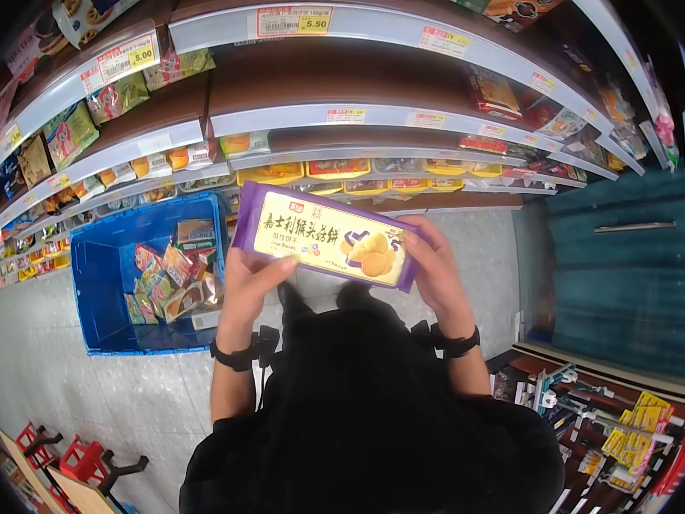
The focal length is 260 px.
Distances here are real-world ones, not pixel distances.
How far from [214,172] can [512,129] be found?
2.253 ft

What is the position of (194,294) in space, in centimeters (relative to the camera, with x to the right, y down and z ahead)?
(-48.5, 11.9, 76.0)

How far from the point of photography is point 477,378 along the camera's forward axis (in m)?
0.350

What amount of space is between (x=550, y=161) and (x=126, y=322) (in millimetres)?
1855

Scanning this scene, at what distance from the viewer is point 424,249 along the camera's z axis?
0.948 feet

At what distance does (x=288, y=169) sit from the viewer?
68.2 centimetres

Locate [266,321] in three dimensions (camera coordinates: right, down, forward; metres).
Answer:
(-0.412, 0.344, 1.350)

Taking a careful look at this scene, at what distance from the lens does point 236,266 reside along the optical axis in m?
0.295

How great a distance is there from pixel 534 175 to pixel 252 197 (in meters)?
1.136

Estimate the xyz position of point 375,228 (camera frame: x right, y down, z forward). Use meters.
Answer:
(0.036, -0.032, 0.290)

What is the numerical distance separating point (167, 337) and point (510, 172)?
1424 mm

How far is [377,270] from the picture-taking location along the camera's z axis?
0.302 meters

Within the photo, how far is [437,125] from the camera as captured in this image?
1.436ft

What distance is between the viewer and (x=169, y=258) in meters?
0.723

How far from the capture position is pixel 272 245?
287 millimetres

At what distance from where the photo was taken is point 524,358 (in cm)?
161.1

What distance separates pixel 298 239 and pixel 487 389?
38.6 cm
